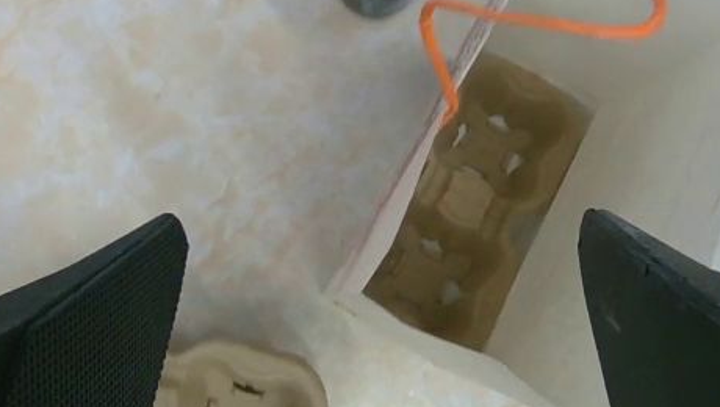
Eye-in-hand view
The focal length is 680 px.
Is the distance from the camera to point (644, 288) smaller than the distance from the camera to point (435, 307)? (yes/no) yes
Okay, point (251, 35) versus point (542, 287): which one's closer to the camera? point (542, 287)
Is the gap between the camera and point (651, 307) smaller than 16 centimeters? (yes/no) yes
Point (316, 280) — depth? roughly 50.2 centimeters
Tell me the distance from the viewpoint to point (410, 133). roughly 52.1 centimeters
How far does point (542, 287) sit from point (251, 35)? roughly 28.7 centimeters
